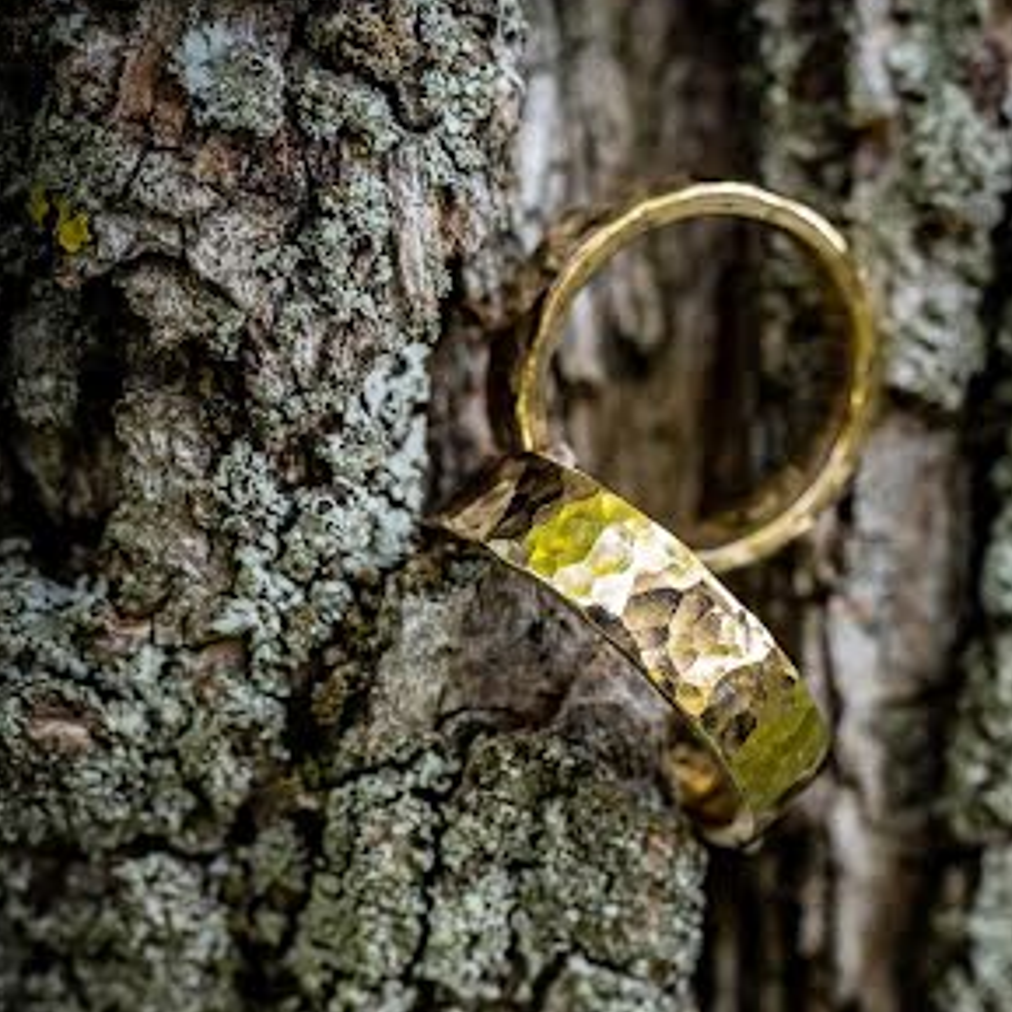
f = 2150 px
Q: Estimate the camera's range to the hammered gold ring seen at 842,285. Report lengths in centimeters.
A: Roughly 11.7 centimeters.
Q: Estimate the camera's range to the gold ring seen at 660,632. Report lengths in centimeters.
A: Roughly 10.5 centimeters.
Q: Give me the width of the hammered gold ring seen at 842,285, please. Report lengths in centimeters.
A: Probably around 2.0 centimeters.
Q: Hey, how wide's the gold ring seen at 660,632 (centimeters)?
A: 0.6 centimeters, roughly.
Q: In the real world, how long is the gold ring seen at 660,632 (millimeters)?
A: It's 22 millimeters long.
